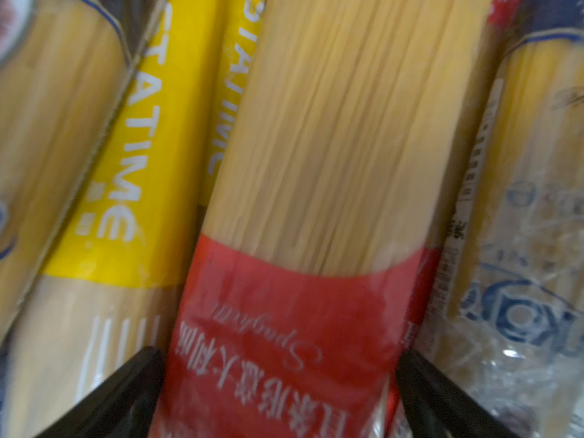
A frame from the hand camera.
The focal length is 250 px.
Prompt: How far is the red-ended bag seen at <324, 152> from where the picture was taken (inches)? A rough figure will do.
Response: 3

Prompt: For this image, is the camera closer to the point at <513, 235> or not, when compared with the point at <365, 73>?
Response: no

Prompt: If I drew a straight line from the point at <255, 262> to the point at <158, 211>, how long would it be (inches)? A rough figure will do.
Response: 2

